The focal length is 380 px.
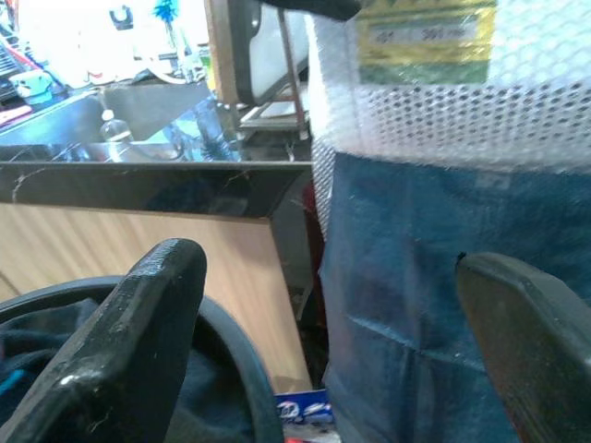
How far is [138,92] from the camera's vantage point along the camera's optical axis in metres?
1.065

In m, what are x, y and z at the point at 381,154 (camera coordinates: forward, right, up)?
(0.304, 0.067, 0.054)

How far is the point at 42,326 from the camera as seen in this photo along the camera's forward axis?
0.201m

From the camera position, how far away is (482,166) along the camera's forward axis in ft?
0.894

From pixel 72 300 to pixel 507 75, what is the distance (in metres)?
0.312

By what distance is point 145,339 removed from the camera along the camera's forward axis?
6.3 centimetres

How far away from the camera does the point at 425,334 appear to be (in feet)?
1.252

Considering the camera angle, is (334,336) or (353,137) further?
(334,336)

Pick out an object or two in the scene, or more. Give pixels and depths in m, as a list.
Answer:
- blue cloth (416, 278): 0.357 m

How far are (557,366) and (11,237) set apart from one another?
105.5 cm

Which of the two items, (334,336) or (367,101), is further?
(334,336)

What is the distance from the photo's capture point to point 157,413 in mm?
68

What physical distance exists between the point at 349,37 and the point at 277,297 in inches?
19.72

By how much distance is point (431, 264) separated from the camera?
0.340 meters

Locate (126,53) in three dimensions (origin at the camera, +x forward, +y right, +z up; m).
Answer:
(1.136, -0.526, 0.513)

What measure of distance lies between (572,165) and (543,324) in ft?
0.775

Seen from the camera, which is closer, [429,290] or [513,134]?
[513,134]

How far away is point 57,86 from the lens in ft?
3.996
